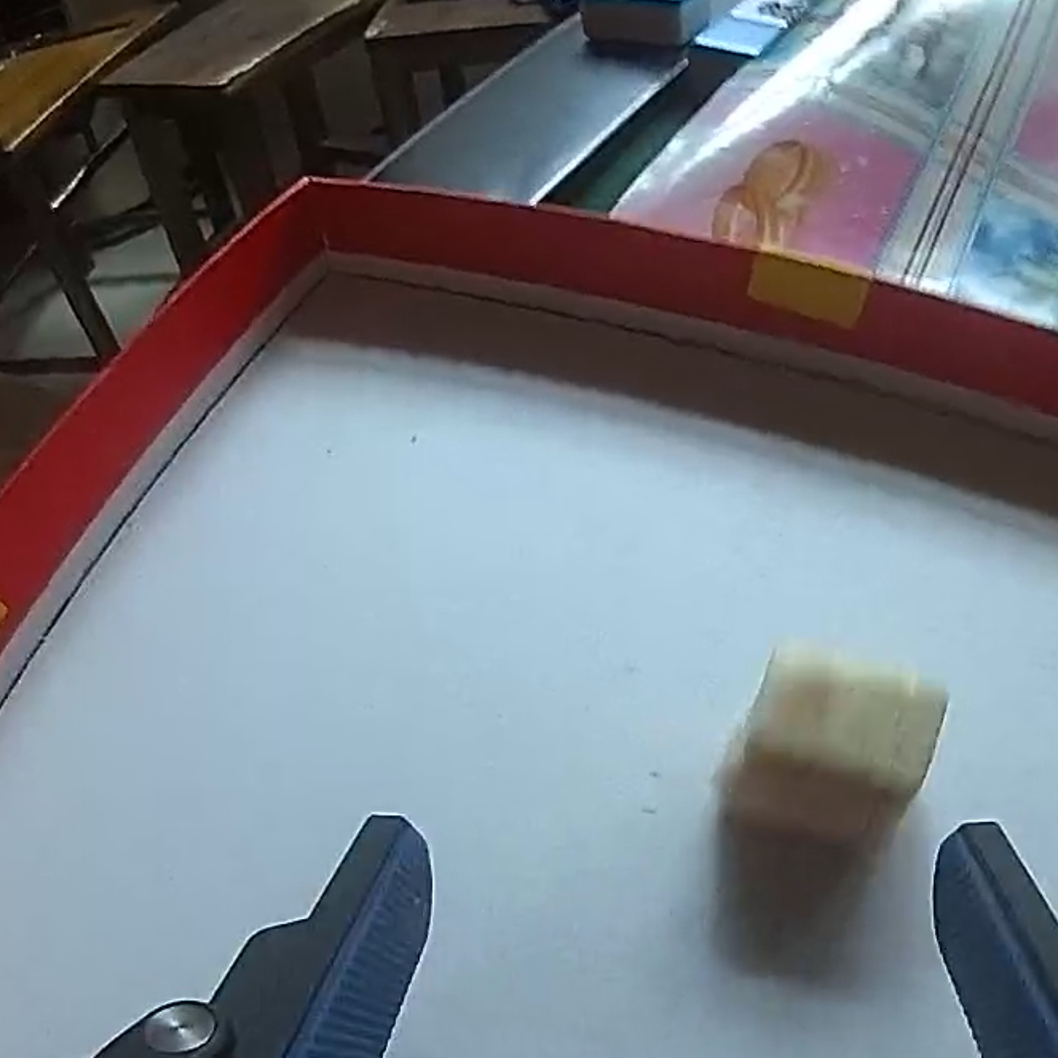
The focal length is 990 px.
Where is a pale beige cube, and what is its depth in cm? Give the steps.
Pixel: (836, 741)
Opposite edges: (743, 724), (925, 772)
Apparent span = sqrt((925 - 743)^2 + (772 - 724)^2) = 188 px
Actual span ≈ 2.6 cm
Distance = focal length * actual span / apparent span = 990 * 2.6 / 188 = 13.7 cm
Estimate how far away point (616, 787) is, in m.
0.153
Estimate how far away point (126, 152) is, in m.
1.110
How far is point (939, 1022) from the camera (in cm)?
13.2
